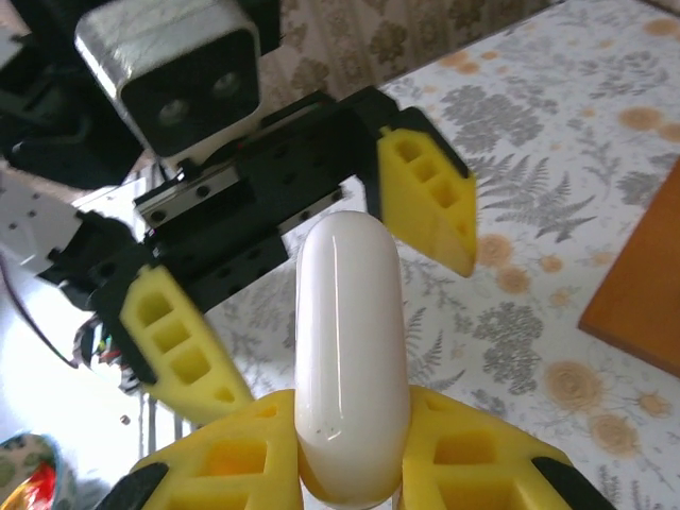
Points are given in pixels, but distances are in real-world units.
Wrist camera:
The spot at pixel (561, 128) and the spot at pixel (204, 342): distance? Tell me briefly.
I'd say 50.2 centimetres.
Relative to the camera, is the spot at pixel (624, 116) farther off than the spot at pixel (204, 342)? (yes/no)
Yes.
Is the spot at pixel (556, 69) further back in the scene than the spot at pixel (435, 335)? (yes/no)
Yes.
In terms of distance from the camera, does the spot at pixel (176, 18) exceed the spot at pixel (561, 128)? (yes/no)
No.
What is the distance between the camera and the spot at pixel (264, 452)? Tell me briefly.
The spot at pixel (264, 452) sits about 7.0 centimetres away.
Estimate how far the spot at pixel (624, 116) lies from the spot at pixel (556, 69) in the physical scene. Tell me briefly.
Roughly 12.6 centimetres in a straight line.
